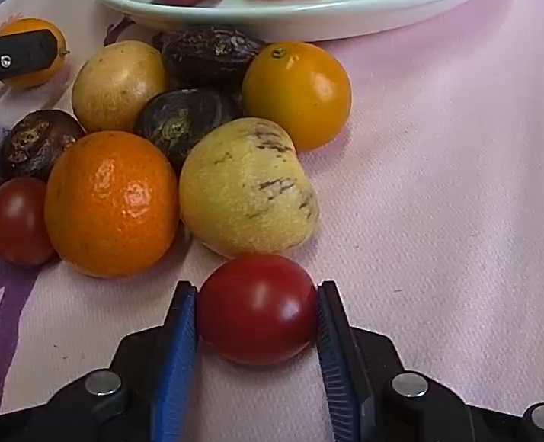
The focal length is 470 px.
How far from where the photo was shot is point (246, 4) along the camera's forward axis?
222 mm

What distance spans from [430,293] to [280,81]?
8.1 cm

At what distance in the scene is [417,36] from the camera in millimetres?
200

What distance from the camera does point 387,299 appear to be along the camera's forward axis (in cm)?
13.3

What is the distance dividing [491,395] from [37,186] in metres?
0.15

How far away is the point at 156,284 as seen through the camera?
14.6 centimetres

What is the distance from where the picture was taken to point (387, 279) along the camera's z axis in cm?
13.7

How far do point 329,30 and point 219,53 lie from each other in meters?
0.05

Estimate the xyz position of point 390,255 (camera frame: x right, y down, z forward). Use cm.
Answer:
(3.6, 1.1, 14.1)

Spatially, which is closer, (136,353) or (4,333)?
(136,353)

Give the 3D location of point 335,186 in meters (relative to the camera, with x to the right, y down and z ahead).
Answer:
(0.022, -0.012, 0.159)

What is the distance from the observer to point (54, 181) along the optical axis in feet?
0.43

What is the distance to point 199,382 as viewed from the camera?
0.13 metres

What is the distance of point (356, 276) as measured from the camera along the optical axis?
0.14 meters

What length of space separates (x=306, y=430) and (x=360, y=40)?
0.17 meters

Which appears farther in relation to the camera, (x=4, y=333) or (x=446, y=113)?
(x=446, y=113)

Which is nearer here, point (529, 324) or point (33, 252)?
point (529, 324)

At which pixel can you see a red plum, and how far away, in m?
[257, 309], 0.111 m
